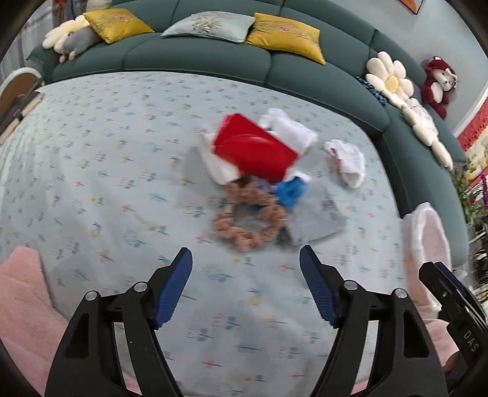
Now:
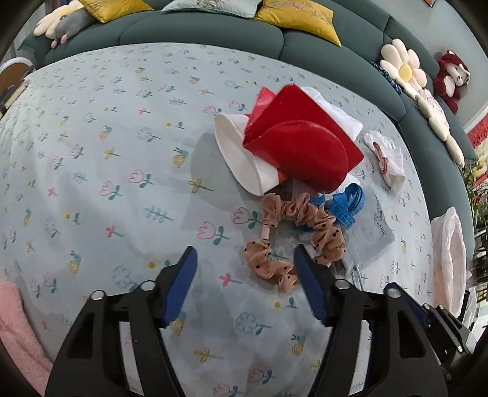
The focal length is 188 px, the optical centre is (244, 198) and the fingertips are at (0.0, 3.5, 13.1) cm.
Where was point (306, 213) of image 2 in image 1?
[253, 194]
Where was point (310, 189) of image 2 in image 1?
[264, 182]
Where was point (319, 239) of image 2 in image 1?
[264, 212]
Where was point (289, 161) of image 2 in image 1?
[242, 161]
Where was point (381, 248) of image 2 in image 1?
[331, 229]
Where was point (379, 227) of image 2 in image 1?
[329, 213]
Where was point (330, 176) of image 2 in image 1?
[273, 171]
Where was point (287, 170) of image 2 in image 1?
[243, 168]
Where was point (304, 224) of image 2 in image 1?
[254, 203]
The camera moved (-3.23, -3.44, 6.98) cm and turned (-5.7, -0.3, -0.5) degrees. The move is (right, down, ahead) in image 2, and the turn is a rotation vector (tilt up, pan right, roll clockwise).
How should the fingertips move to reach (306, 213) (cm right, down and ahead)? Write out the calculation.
Match in image 1: (253, 194)
Lens distortion: small
With the camera's turn undone = (253, 194) rotated by (5.7, 0.3, 0.5) degrees = (254, 175)
Shift in x = 254 - 306 = -52 px
Pixels from centre = 254 - 244 = 10 px
Depth = (focal length · move right - pixels from centre · move ahead) / shift = (188 · (-3.23) - 10 · 6.98) / (-52) = (-607.24 - 69.8) / (-52) = -677.04 / (-52) = 13.0 cm
Right of the camera = (x - centre x) · depth / focal length = (306 - 244) · 13.0 / 188 = 4.3 cm
Down from the camera = (y - centre y) · depth / focal length = (213 - 198) · 13.0 / 188 = 1.0 cm
From the fingertips = (right, down, depth) - fingertips = (4.3, 1.0, 13.0) - (0.0, 3.5, 13.1) = (4.3, -2.5, -0.1) cm
Would closing now pinch that exact spot? no
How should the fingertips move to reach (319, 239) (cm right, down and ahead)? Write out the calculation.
Match in image 1: (264, 212)
Lens distortion: too large to triangulate
Depth ≈ 12.8 cm
Right of the camera ≈ 5.5 cm
Down from the camera ≈ 3.0 cm
From the fingertips = (right, down, depth) - fingertips = (5.5, 3.0, 12.8) - (0.0, 3.5, 13.1) = (5.5, -0.5, -0.3) cm
Would closing now pinch that exact spot? no
